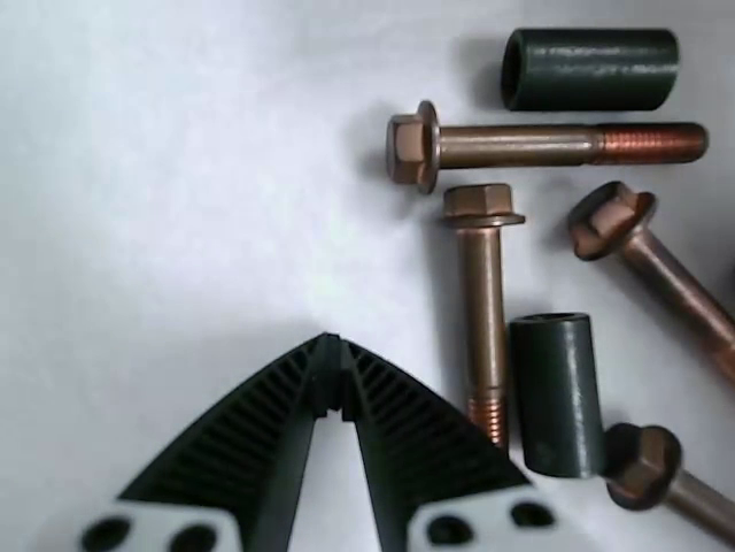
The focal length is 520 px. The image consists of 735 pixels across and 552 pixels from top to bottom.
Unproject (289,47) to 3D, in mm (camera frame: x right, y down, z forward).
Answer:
(-19, -55, 126)

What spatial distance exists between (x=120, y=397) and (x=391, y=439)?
68mm

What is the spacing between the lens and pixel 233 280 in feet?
0.41

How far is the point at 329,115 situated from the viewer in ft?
0.41

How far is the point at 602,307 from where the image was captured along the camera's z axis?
0.417 feet

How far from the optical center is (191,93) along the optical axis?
125mm

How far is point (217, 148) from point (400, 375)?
0.225 ft

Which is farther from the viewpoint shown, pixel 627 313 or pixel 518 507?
pixel 627 313

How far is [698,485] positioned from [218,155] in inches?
5.30

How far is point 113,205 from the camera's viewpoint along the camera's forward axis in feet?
0.41

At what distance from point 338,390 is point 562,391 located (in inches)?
1.94

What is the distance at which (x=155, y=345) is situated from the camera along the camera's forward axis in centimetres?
12.3

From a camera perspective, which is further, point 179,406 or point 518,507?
point 179,406

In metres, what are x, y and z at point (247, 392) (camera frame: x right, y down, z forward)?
(-0.024, 0.024, 0.106)

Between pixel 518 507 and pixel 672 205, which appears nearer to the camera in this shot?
pixel 518 507

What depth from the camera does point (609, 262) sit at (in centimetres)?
12.7

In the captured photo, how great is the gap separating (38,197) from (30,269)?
0.02 m

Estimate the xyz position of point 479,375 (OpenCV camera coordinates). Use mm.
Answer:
(25, 23, 118)

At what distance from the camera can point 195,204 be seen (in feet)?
0.41

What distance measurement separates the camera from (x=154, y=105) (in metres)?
0.12

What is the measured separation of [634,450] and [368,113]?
9.8 centimetres
